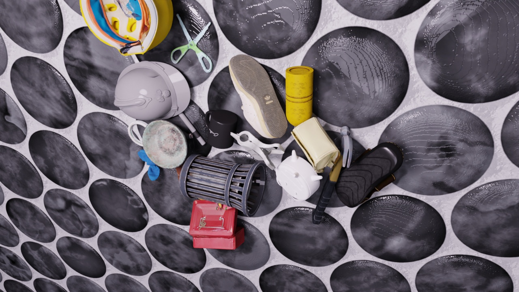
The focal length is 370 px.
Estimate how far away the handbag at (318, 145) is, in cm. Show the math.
Edges: (302, 122), (331, 168)
Actual span parallel to the image plane ~ 14.0 cm
Span in pixels = sqrt((331 - 302)**2 + (168 - 122)**2) = 54 px
Distance = focal length * actual span / span in pixels = 370 * 14.0 / 54 = 95.9 cm
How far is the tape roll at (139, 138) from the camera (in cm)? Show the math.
Edges: (141, 120), (136, 144)
Actual span parallel to the image plane ~ 7.9 cm
Span in pixels = sqrt((141 - 136)**2 + (144 - 120)**2) = 25 px
Distance = focal length * actual span / span in pixels = 370 * 7.9 / 25 = 116.9 cm
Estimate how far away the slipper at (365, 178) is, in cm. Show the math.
Edges: (337, 196), (401, 150)
Actual span parallel to the image plane ~ 21.5 cm
Span in pixels = sqrt((401 - 337)**2 + (196 - 150)**2) = 79 px
Distance = focal length * actual span / span in pixels = 370 * 21.5 / 79 = 100.7 cm
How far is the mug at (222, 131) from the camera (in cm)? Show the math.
Edges: (221, 109), (221, 149)
Actual span parallel to the image plane ~ 11.5 cm
Span in pixels = 149 - 109 = 40 px
Distance = focal length * actual span / span in pixels = 370 * 11.5 / 40 = 106.4 cm
